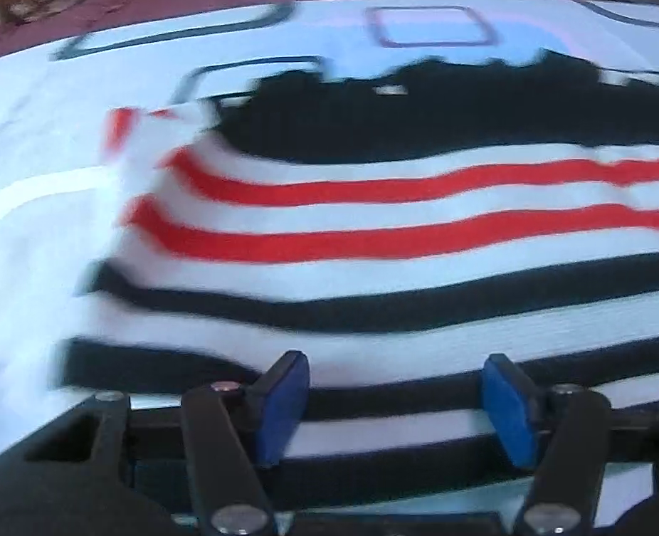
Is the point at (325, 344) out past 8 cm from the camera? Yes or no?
yes
